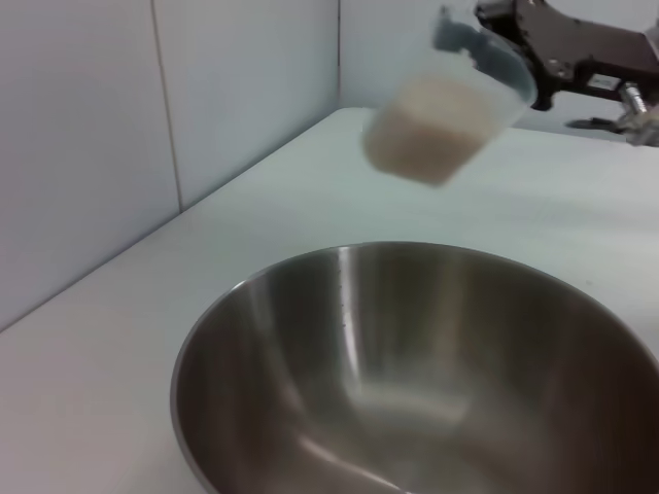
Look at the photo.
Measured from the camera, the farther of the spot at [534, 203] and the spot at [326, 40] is the spot at [326, 40].
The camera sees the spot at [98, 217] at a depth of 52.2cm.
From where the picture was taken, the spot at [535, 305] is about 35.8cm away.
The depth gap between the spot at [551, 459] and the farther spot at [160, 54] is 20.9cm.
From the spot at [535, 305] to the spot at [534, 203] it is 29.2cm.
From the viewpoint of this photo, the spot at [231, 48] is 64.3cm away.
